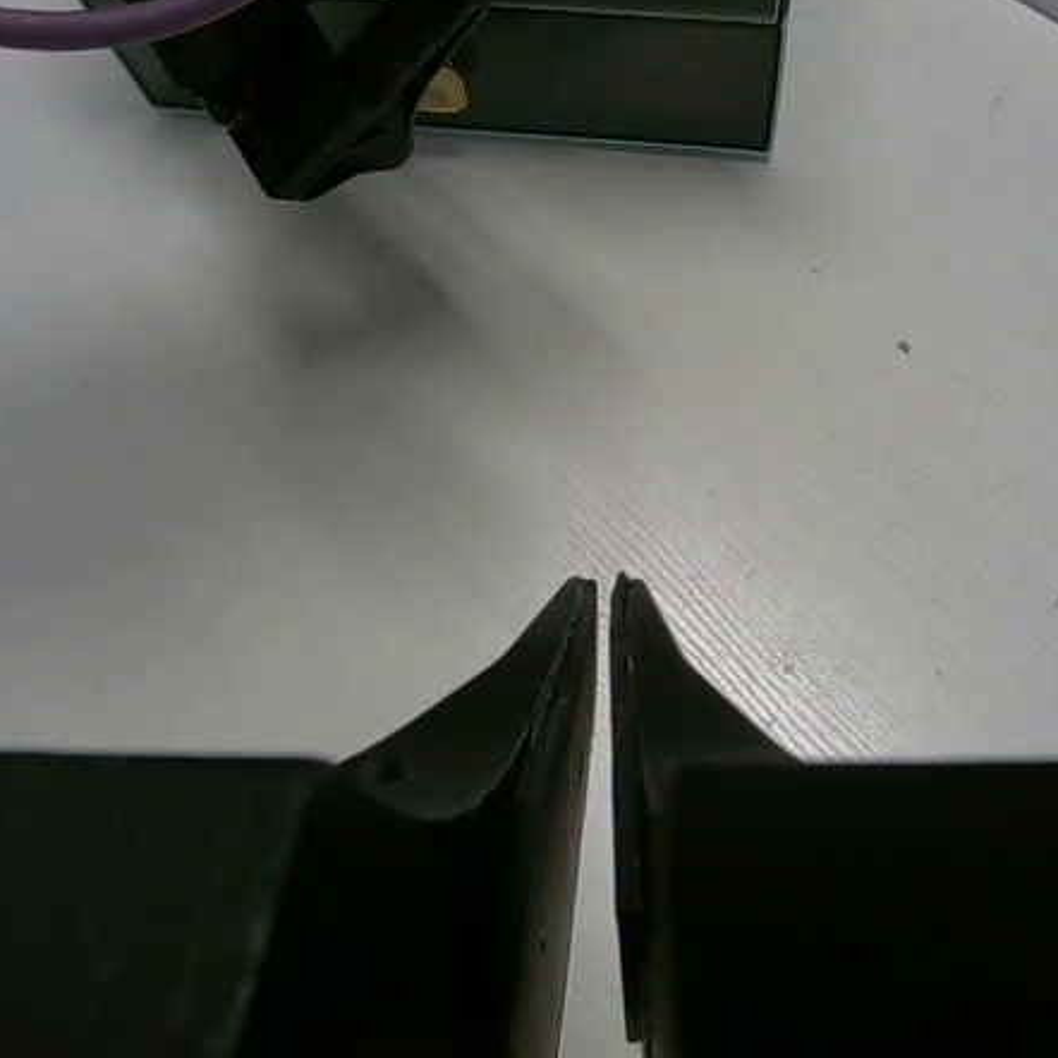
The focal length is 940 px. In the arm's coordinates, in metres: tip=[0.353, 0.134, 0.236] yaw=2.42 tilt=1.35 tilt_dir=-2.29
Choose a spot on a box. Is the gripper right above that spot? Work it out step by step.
Box: pixel (597, 17)
Going straight down, the gripper lands at: (638, 809)
Error right in the image ≈ -0.019 m
Error up in the image ≈ 0.314 m
Image right, in the arm's axes = (cos(yaw), sin(yaw)) = (cos(2.42), sin(2.42)) = (-0.751, 0.661)
Image up, in the arm's axes = (-sin(yaw), cos(yaw)) = (-0.661, -0.751)
Move = error right * image right + error up * image up = -0.019 * (-0.751, 0.661) + 0.314 * (-0.661, -0.751) = (-0.193, -0.248) m
Target = tip + move = (0.353, 0.134) + (-0.193, -0.248) = (0.160, -0.114) m
Length of the move = sqrt((-0.193)^2 + (-0.248)^2) = 0.314 m
Lined up (within 0.02 m)? 0.314 >= 0.02, so no
